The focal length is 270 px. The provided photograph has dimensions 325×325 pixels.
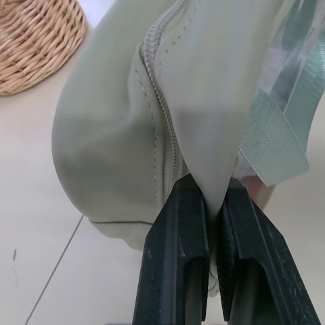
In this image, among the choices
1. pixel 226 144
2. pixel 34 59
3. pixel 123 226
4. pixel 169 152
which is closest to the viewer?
pixel 226 144

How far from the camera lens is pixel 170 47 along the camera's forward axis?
0.083m

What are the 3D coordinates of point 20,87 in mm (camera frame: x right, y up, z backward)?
(-181, 96, -350)

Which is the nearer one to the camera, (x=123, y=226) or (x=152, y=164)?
(x=152, y=164)

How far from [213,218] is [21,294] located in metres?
0.215

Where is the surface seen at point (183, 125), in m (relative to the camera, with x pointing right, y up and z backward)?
(0.006, 0.011, -0.076)

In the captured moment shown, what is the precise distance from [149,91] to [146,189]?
4.1 cm

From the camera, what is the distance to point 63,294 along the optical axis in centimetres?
20.8

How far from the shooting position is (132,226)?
13.2 centimetres

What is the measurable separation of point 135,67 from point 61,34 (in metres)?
0.303

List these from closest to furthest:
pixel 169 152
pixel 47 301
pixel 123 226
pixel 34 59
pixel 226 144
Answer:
pixel 226 144, pixel 169 152, pixel 123 226, pixel 47 301, pixel 34 59

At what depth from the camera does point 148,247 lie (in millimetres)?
63

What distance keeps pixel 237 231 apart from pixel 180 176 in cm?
3.6

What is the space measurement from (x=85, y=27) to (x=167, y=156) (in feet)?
1.168

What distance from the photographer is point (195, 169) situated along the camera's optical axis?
2.92 inches

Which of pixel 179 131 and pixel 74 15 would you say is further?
pixel 74 15

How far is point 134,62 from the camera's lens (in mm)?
91

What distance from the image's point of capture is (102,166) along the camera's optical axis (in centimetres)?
10.3

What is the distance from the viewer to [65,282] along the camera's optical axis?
0.696 feet

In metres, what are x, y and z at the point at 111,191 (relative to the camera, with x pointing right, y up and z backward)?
(-0.021, -0.012, -0.112)

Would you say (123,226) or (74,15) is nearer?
(123,226)

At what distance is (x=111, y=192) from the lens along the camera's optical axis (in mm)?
112
